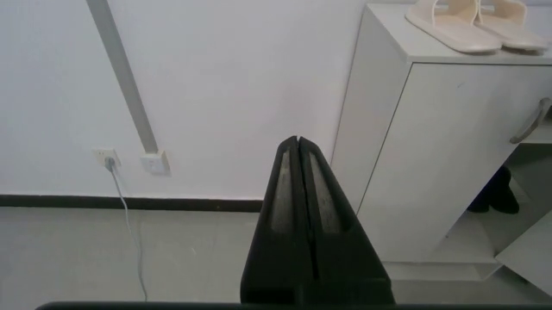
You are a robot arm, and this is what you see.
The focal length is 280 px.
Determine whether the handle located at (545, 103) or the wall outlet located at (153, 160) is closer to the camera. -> the handle
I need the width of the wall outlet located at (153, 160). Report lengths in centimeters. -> about 6.5cm
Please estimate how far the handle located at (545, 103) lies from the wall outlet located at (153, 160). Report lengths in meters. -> about 0.776m
